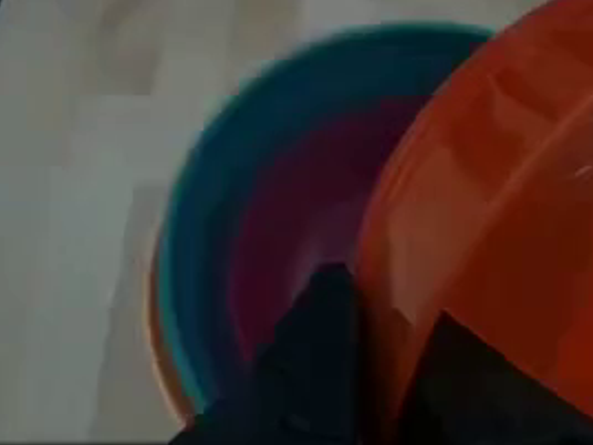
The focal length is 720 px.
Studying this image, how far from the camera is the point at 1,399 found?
0.346m

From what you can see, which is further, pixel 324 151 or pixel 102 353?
pixel 102 353

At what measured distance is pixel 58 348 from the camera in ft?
1.167

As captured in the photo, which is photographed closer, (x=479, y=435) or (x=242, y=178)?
(x=479, y=435)

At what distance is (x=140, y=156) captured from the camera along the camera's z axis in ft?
1.323

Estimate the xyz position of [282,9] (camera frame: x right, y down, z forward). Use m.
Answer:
(-0.009, -0.133, 0.444)

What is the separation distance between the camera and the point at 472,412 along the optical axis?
6.5 centimetres

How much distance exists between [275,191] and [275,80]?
34 millimetres

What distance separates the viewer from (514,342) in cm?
12.9

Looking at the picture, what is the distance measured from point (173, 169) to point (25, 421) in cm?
14.8

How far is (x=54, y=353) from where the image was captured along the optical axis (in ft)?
1.163

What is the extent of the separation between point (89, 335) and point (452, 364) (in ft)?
1.014

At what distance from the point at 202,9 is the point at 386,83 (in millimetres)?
257

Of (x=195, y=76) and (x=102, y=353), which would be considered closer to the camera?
(x=102, y=353)

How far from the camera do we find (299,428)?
62mm

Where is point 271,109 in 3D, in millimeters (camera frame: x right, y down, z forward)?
(-8, -35, 221)

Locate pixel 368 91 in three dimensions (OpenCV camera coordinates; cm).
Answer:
(2.3, -4.2, 22.8)

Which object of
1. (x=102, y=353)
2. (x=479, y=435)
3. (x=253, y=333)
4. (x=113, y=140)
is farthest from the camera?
(x=113, y=140)

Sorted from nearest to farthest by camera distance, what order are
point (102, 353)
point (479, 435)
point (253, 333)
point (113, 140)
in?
point (479, 435), point (253, 333), point (102, 353), point (113, 140)

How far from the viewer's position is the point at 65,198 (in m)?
0.395

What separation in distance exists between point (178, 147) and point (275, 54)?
0.084 m

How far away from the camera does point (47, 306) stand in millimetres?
366

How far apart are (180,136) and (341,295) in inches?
12.85
